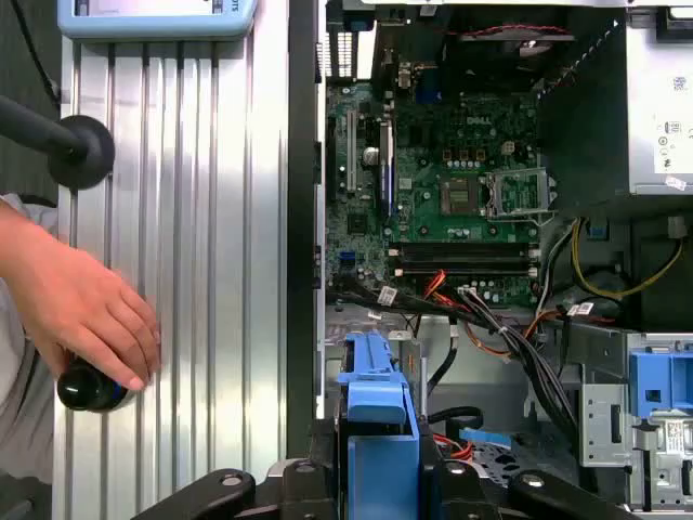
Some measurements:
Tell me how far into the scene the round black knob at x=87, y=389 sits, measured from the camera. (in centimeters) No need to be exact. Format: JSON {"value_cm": 42}
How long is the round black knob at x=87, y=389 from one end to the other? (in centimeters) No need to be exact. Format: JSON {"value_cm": 6}
